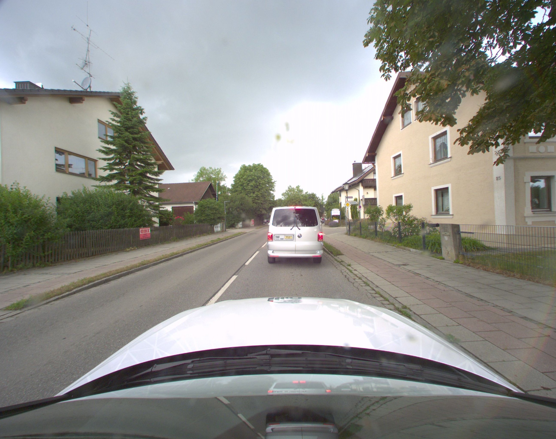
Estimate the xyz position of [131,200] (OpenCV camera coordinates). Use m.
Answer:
(-7.94, -0.91, 10.95)

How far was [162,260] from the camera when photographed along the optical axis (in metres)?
7.72

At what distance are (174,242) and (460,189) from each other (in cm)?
1644

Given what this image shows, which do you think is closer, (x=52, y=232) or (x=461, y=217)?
(x=52, y=232)

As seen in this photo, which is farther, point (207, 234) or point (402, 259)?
point (207, 234)

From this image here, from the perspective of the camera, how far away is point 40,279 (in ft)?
17.3

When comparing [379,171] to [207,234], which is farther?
[207,234]

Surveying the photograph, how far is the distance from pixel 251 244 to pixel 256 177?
35656 mm

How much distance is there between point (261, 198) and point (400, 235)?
38066 millimetres

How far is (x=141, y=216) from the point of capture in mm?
11660

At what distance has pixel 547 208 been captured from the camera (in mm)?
8090

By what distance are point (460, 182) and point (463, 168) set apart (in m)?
0.61

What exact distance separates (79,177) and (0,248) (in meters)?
8.48

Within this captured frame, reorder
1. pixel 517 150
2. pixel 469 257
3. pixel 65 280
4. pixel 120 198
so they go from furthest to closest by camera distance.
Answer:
pixel 120 198 → pixel 517 150 → pixel 469 257 → pixel 65 280

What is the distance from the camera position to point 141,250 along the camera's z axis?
10480mm

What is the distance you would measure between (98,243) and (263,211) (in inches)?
1486

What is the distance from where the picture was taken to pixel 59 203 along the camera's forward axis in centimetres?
997

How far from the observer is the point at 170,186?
132 feet

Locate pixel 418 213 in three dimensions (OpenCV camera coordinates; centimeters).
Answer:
(827, -30, 1260)

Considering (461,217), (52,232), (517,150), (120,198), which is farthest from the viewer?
(120,198)

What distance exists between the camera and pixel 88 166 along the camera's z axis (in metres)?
13.3

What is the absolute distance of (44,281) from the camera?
16.7 feet

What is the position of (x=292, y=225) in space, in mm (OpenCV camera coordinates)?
(337, 237, 6585)
